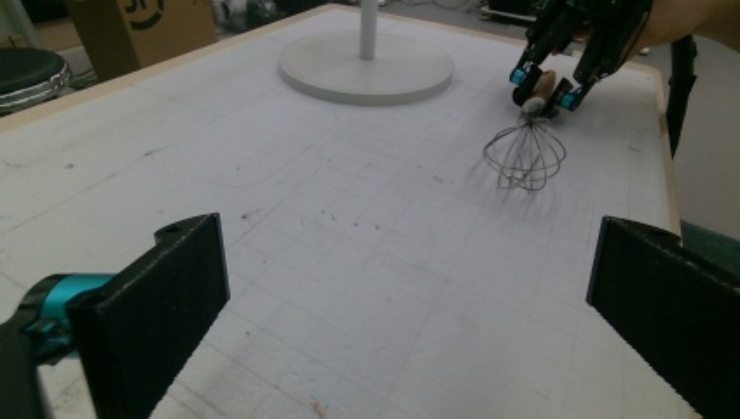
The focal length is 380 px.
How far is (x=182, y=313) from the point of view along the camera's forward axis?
0.076 metres

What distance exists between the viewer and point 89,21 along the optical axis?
1.492 m

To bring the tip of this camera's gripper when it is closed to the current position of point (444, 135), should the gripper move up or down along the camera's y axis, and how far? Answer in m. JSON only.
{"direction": "up", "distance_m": 0.078}

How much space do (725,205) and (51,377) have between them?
177.8 cm

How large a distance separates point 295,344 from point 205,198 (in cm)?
13.7

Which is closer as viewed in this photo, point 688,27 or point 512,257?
point 512,257

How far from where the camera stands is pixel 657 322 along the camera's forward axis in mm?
73

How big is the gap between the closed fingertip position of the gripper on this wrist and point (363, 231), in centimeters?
14.1

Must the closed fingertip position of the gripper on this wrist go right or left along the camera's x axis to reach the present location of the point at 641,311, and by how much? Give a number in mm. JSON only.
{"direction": "right", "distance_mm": 46}

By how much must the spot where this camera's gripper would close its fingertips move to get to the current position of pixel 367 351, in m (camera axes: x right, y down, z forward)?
(-0.011, 0.063, 0.075)

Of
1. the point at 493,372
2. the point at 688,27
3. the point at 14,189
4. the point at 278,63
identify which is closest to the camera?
the point at 493,372

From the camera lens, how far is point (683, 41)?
0.382 m

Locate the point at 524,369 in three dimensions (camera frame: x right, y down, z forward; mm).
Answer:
(76, 79, 186)

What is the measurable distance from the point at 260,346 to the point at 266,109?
0.849ft

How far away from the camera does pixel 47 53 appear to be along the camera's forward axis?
3.395ft

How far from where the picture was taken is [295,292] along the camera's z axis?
21.3 centimetres

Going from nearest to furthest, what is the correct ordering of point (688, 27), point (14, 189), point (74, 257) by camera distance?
point (74, 257) < point (14, 189) < point (688, 27)

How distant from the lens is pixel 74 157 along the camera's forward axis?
299 millimetres

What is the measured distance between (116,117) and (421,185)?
289 mm

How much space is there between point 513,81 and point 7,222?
42.8 cm

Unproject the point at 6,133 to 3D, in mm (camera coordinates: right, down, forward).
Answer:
(-309, -65, 319)

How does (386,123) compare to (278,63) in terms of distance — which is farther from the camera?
(278,63)

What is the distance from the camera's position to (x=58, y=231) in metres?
0.238

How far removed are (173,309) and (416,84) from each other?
0.381m

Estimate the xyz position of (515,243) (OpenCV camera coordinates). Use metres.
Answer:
(0.097, 0.023, 0.253)

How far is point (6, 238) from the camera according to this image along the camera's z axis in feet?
0.758

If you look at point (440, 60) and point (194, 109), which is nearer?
point (194, 109)
